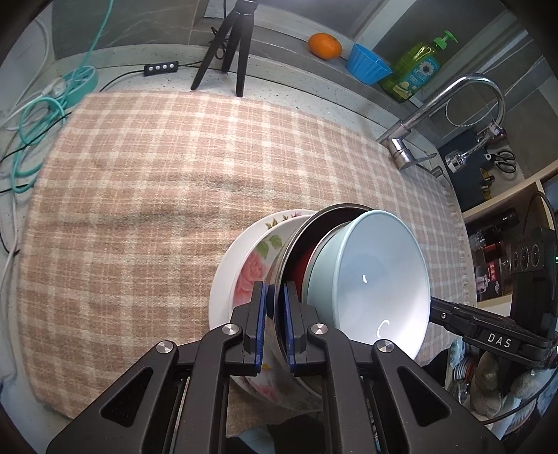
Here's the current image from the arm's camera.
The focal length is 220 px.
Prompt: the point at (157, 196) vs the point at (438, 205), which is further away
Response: point at (438, 205)

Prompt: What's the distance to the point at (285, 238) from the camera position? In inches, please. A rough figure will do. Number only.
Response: 7

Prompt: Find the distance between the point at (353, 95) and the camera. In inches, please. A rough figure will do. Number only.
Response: 16

